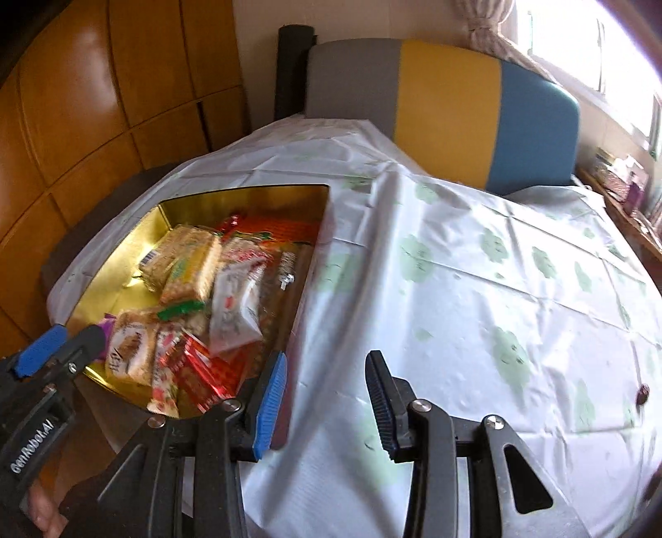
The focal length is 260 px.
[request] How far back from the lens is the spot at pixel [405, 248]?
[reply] Its depth is about 267 mm.
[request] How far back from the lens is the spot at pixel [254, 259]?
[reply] Its depth is about 235 mm.
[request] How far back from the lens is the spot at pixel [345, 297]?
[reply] Its depth is about 236 mm.
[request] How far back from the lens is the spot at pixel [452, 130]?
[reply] Its depth is about 674 mm.
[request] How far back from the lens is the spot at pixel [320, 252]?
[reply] Its depth is about 236 mm.
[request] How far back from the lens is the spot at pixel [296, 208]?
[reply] Its depth is about 300 mm.
